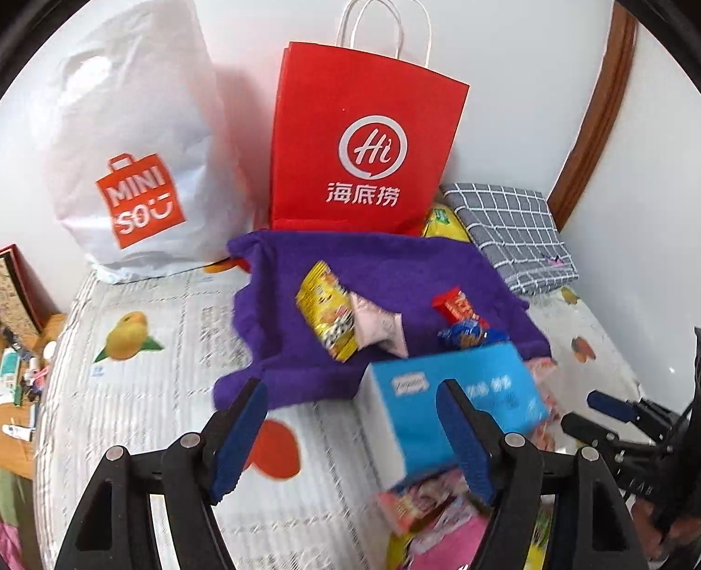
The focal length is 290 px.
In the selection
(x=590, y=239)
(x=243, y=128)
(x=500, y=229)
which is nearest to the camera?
(x=243, y=128)

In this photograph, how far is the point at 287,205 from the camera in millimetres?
338

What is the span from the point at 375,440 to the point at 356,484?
4.0 centimetres

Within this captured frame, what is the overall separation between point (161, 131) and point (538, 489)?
12.76 inches

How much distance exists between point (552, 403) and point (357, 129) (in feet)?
1.270

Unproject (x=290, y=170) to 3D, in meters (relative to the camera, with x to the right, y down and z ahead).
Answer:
(-0.069, -0.134, 0.306)

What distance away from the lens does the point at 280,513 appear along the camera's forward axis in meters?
0.149

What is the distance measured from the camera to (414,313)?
0.326 m

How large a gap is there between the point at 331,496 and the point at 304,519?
0.029 meters

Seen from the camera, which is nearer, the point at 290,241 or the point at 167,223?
the point at 167,223

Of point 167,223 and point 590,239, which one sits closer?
point 167,223

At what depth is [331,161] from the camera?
31.1 centimetres

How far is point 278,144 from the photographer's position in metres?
0.281

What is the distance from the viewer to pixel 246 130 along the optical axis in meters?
0.340

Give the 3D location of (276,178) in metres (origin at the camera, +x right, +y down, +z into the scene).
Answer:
(-0.086, -0.125, 0.310)

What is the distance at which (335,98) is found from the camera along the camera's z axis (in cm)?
25.8

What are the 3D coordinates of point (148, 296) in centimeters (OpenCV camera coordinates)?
(-23.8, 0.9, 27.4)

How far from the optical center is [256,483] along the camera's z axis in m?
0.163

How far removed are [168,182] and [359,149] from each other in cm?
21.4

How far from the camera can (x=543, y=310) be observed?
0.401 metres

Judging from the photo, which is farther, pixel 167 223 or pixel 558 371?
pixel 558 371

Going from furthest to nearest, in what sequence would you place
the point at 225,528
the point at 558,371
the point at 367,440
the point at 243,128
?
the point at 243,128 → the point at 558,371 → the point at 367,440 → the point at 225,528

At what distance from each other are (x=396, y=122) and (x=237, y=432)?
0.333 meters
